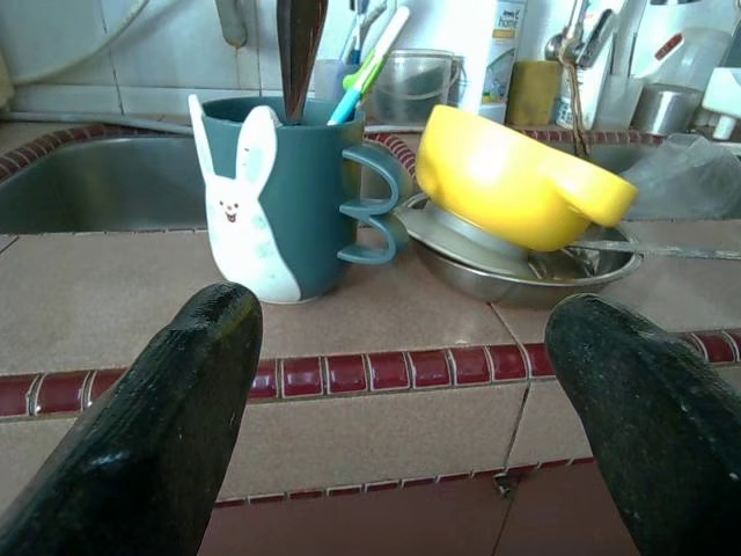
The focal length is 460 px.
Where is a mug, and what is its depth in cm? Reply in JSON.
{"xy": [286, 209], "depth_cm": 21.0}
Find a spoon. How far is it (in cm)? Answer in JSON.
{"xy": [299, 17], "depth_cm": 16.4}
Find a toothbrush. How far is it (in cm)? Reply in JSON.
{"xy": [359, 81], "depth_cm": 23.3}
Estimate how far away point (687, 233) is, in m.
0.371
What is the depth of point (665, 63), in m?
0.703
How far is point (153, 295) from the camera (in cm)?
25.2
